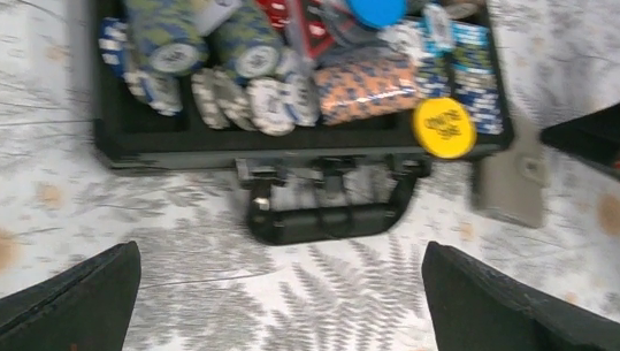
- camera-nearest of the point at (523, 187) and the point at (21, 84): the point at (21, 84)
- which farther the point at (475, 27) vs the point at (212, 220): the point at (475, 27)
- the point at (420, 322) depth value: 0.405 m
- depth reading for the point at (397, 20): 0.365 m
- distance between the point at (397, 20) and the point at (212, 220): 0.197 m
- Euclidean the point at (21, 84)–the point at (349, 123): 0.224 m
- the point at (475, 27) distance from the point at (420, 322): 0.249 m
